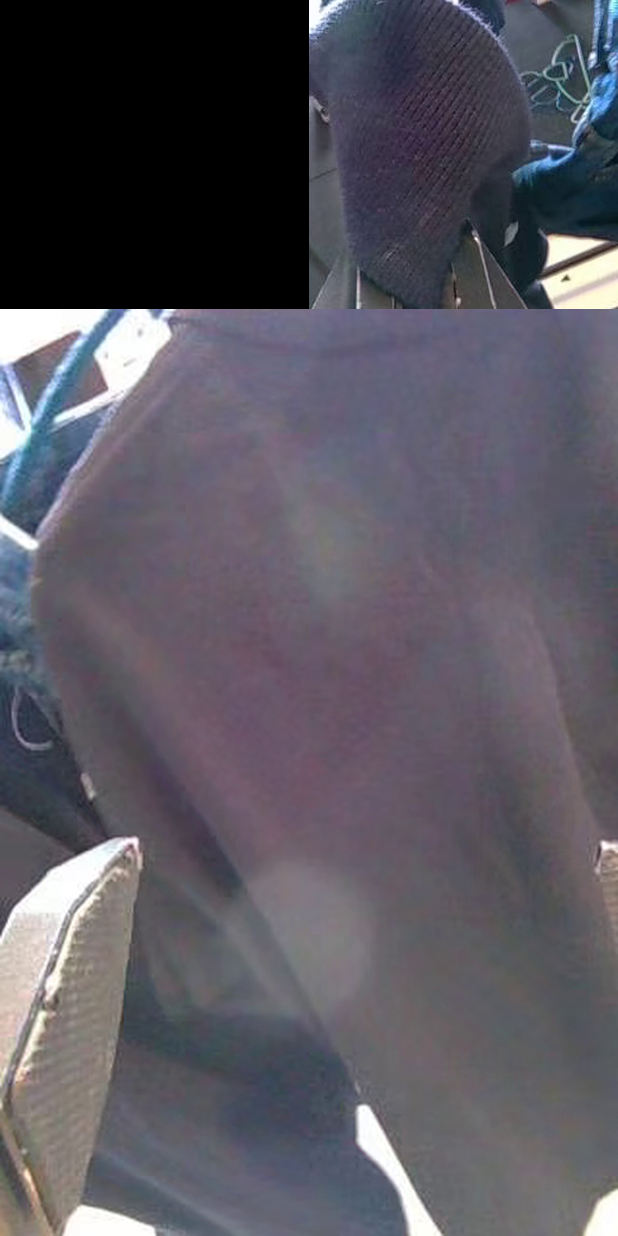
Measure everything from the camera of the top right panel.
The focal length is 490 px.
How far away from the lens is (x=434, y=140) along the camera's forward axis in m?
0.078

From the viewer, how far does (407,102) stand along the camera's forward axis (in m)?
0.077

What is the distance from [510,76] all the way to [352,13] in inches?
1.13

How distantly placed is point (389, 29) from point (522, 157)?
0.114ft

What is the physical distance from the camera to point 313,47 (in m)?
0.081

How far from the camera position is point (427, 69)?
7.7 centimetres

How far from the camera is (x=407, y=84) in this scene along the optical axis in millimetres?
77

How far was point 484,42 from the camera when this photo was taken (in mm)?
80

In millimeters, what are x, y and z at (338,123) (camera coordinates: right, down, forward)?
(-22, -6, 82)

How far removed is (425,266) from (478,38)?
37mm

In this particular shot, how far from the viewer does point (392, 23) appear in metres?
0.076

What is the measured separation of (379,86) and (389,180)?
1.5 cm

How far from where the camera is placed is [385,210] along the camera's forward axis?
3.07 inches

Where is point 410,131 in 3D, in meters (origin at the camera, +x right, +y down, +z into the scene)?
(-0.009, -0.004, 0.077)

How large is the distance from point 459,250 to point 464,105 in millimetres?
24

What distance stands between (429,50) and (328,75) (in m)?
0.019

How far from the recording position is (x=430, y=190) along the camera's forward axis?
0.078 m

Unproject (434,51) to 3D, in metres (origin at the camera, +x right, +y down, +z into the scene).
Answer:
(-0.005, -0.016, 0.077)
